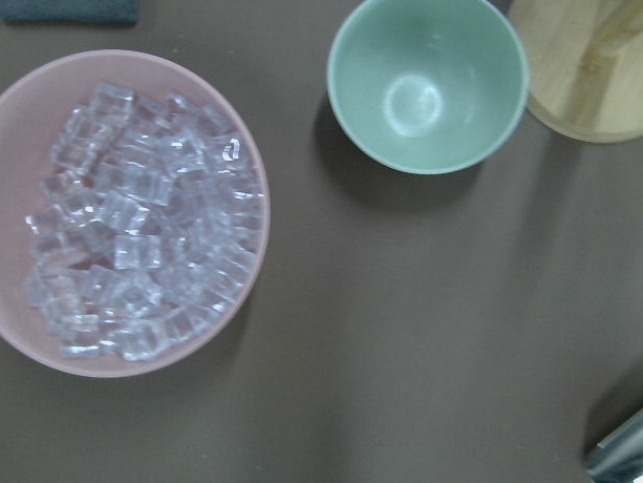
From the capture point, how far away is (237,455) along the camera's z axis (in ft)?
1.24

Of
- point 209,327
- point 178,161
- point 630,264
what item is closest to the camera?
point 209,327

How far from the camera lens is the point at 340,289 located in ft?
1.24

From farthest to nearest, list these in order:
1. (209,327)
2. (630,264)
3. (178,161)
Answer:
(630,264) → (178,161) → (209,327)

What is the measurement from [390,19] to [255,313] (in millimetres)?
241

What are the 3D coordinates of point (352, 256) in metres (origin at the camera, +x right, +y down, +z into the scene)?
(0.025, 0.012, 0.379)

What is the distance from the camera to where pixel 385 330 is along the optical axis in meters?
0.37

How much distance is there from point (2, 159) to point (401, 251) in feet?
0.94

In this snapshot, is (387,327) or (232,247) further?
(387,327)

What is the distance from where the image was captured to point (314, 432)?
0.37 metres

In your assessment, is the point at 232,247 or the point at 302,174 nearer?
the point at 232,247

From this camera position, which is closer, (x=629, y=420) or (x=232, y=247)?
(x=232, y=247)

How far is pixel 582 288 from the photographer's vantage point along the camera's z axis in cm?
36.6

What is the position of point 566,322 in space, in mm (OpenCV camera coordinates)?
(186, 62, 365)

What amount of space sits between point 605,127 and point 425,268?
172 mm

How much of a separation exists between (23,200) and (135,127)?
0.312ft

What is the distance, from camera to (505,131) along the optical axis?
322mm

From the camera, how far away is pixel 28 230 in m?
0.35

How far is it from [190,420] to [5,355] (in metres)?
0.16

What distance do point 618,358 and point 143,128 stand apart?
0.38 metres

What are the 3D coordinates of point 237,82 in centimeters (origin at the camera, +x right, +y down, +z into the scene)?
(-6.8, -12.9, 39.2)

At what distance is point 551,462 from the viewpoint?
361 mm

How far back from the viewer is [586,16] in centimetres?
36.8
